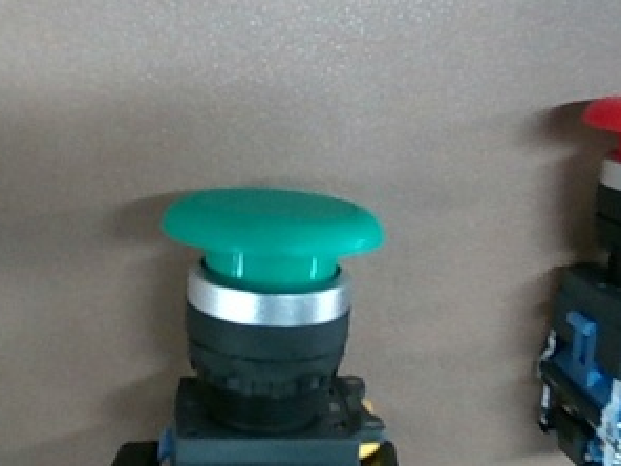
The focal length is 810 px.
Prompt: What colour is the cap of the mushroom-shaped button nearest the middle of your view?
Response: The cap is green.

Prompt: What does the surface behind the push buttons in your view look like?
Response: It is a plain, greyish-brown surface.

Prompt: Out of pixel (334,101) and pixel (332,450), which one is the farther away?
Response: pixel (334,101)

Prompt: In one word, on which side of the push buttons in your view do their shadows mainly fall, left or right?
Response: Left

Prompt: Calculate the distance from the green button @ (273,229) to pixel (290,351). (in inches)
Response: 0.8

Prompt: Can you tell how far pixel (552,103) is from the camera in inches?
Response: 6.7

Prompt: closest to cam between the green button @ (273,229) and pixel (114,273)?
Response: green button @ (273,229)

